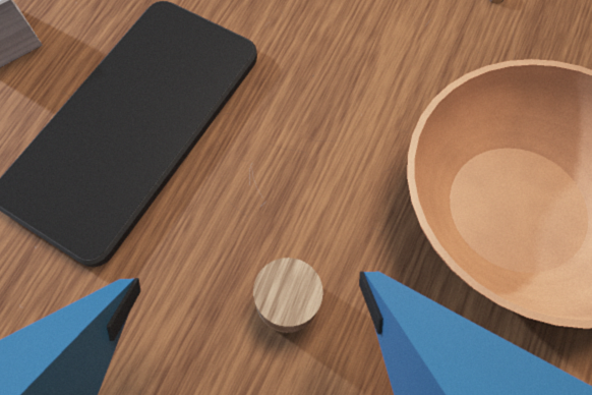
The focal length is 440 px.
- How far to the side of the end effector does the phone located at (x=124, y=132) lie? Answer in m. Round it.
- 0.07 m to the left, more or less.
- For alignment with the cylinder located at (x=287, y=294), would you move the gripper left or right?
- Confirmed: right.
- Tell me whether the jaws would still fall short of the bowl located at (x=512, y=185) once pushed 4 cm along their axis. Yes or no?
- Yes
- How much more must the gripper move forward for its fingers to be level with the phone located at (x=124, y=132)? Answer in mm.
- Something like 98 mm.
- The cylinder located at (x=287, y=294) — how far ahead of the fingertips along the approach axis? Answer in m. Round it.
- About 0.03 m.
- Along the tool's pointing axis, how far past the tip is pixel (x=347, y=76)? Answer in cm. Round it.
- 13 cm from the fingertips.
